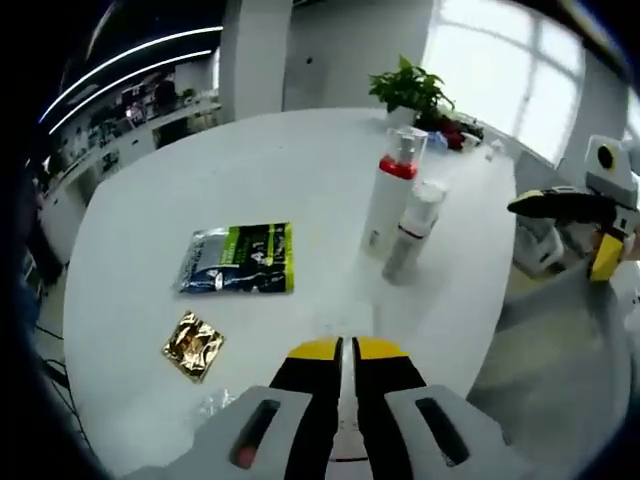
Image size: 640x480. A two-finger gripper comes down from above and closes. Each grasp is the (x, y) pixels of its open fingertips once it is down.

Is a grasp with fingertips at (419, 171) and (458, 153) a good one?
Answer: No

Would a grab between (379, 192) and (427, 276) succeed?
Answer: No

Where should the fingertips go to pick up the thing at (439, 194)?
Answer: [[369, 182], [427, 154]]

